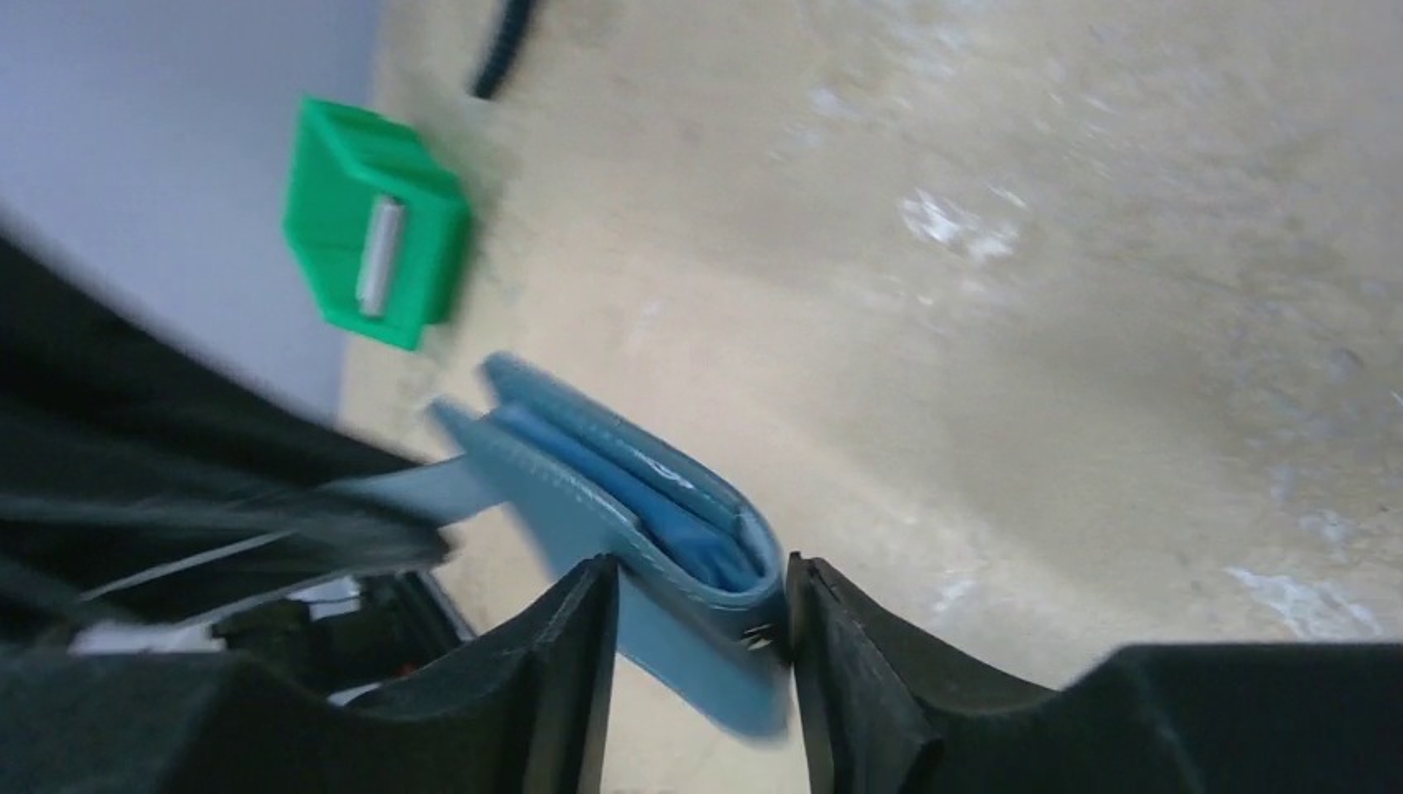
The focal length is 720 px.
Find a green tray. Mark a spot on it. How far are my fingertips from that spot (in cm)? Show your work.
Where the fingertips would meet: at (705, 534), depth: about 14.8 cm
Green tray: at (363, 164), depth: about 45.9 cm
Forward = object depth - fingertip depth = 45.9 - 14.8 = 31.1 cm
Right of the fingertips: about -22.5 cm
Down from the fingertips: about -18.2 cm
Distance = sqrt(forward^2 + right^2 + down^2) = sqrt(31.1^2 + (-22.5)^2 + (-18.2)^2) = 42.5 cm
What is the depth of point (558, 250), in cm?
42.9
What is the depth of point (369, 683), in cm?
56.8
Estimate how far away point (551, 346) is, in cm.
43.9
